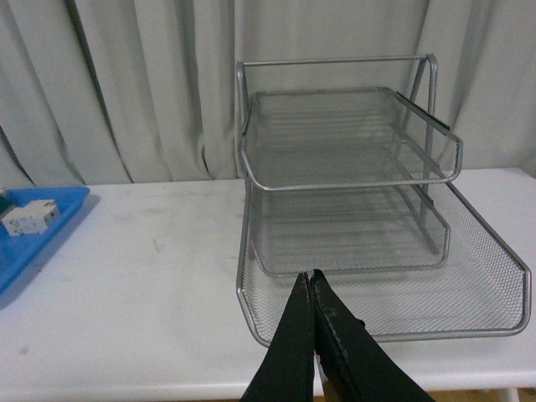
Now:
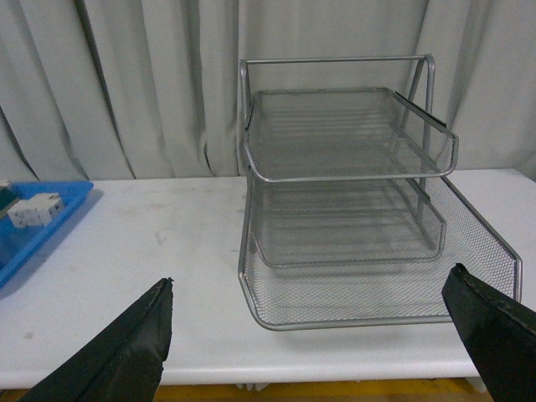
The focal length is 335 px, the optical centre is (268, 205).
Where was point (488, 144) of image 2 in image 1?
[491, 144]
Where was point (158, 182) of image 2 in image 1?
[156, 187]
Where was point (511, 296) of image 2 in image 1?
[520, 309]
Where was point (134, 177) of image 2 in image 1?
[131, 181]
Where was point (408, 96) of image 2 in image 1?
[409, 96]
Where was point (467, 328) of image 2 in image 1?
on the gripper
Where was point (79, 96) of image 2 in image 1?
[73, 101]
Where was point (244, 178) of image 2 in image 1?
[242, 181]
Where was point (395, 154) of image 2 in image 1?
[397, 156]
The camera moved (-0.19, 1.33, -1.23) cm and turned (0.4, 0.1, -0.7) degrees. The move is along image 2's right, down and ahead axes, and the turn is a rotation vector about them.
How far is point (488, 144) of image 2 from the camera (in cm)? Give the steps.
In image 1: (491, 144)
Lens distortion: small
Corrected for the turn = (491, 144) rotated by (-0.4, -0.1, 0.7) degrees = (491, 149)
Disparity in y = 149 - 144 = 5 px, too small to triangulate
Depth by eye ≈ 72.1 cm
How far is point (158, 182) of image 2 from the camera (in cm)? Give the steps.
In image 1: (156, 187)
Lens distortion: small
Corrected for the turn = (156, 187) rotated by (-0.4, -0.1, 0.7) degrees = (156, 188)
Disparity in y = 188 - 182 = 6 px, too small to triangulate
Depth by eye ≈ 74.6 cm
